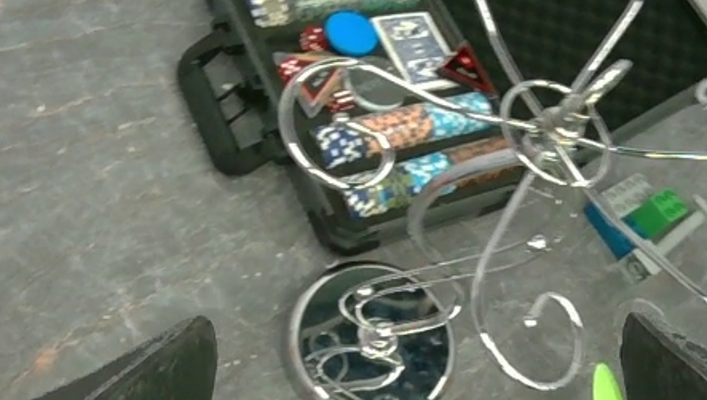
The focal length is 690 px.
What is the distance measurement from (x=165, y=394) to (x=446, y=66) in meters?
0.587

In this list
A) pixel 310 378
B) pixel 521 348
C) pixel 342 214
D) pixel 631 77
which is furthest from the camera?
pixel 631 77

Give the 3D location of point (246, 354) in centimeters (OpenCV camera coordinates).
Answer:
(-8.3, 12.3, 54.8)

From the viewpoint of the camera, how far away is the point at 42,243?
1.820 feet

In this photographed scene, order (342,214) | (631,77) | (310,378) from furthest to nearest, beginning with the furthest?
(631,77) → (342,214) → (310,378)

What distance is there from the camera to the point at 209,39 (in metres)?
0.646

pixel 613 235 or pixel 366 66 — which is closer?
pixel 366 66

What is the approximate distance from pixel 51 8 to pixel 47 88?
89 mm

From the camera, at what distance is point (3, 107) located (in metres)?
0.604

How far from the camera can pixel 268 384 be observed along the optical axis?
54.0 cm

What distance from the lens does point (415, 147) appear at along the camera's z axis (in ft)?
2.016

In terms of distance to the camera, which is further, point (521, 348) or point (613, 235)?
point (613, 235)

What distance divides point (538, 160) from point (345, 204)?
28.5cm

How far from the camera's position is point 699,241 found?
2.395 feet

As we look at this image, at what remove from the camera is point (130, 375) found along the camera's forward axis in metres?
0.110

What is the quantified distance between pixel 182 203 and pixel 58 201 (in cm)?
9.4

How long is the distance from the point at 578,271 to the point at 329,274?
0.259 meters

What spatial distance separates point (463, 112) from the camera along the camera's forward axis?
0.629 m

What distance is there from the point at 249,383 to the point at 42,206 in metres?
0.215

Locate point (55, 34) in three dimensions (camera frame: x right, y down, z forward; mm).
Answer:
(-261, -146, 652)

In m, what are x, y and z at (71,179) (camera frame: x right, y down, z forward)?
(-0.226, -0.015, 0.587)

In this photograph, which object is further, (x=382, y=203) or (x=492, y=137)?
(x=492, y=137)

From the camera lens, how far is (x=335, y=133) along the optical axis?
0.593 meters
